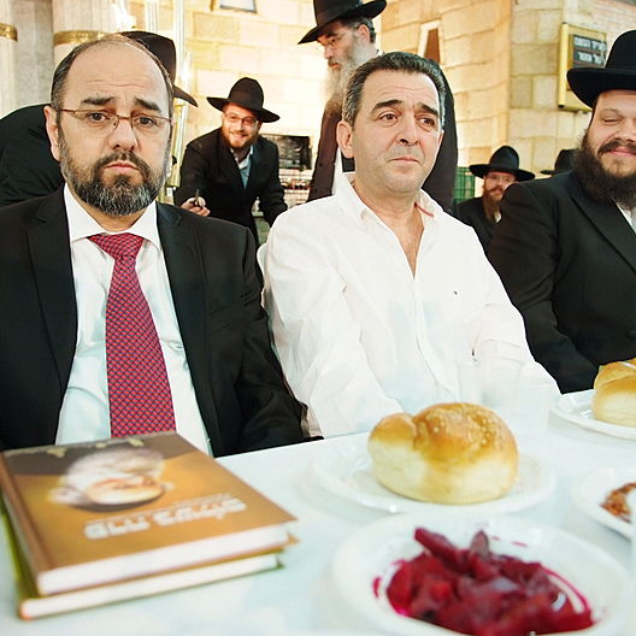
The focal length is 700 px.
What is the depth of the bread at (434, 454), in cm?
72.9
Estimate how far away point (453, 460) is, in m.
0.68
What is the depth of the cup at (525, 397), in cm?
96.4
